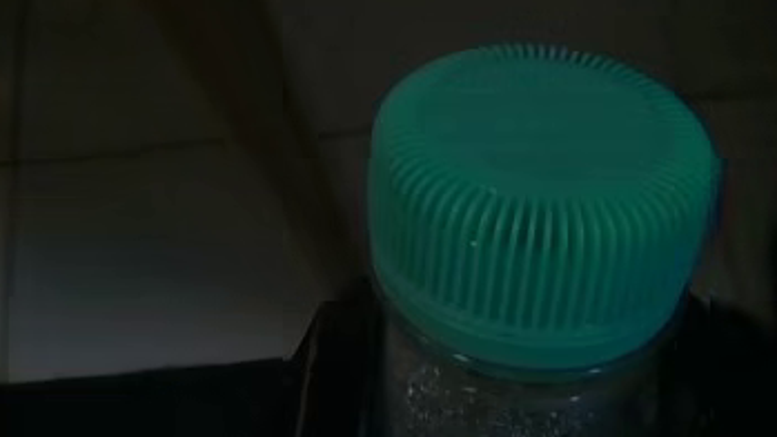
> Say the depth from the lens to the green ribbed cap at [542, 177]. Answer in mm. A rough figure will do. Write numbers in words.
sixty-eight millimetres
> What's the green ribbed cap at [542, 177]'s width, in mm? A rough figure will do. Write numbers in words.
twenty-seven millimetres
